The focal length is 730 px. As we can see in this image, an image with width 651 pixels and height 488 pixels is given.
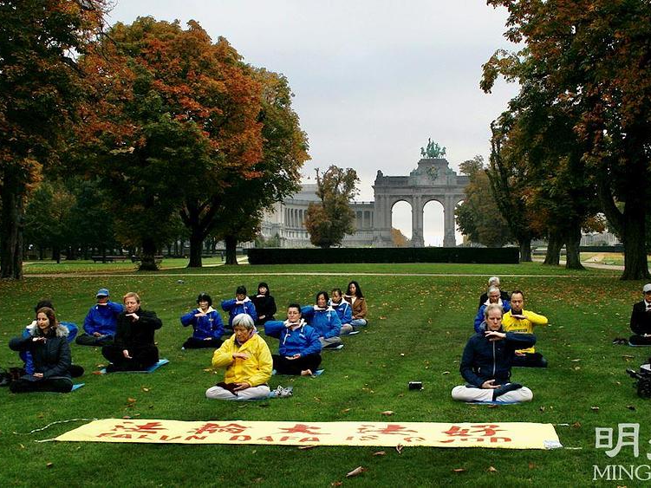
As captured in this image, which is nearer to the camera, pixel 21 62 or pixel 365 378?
pixel 365 378

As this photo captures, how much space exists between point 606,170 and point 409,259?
2980cm

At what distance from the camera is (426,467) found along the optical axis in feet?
22.3

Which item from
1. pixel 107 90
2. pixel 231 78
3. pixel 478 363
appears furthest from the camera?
pixel 231 78

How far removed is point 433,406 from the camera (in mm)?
9268

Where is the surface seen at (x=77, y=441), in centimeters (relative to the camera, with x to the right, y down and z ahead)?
(-267, 212, 780)

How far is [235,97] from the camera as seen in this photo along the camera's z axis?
1640 inches

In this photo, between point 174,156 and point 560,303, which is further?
point 174,156

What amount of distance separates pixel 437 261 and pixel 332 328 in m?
46.1

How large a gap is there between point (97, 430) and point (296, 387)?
3318 mm

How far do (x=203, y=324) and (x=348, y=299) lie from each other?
4.42m

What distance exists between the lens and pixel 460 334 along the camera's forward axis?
53.7 ft

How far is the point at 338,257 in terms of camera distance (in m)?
59.4

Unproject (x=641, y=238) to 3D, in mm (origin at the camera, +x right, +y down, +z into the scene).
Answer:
(14286, -234, 32808)

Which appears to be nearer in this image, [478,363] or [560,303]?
[478,363]

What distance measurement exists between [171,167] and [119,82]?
10.4m

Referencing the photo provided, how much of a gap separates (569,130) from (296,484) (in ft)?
90.1

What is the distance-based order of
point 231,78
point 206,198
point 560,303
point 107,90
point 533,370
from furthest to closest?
point 206,198, point 231,78, point 107,90, point 560,303, point 533,370

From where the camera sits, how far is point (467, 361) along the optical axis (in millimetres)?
9988

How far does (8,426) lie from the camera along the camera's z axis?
8493 millimetres

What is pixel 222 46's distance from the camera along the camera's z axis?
43.5m

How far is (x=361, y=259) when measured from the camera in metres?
59.6

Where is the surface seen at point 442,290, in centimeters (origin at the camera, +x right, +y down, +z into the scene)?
(451, 181, 2801)
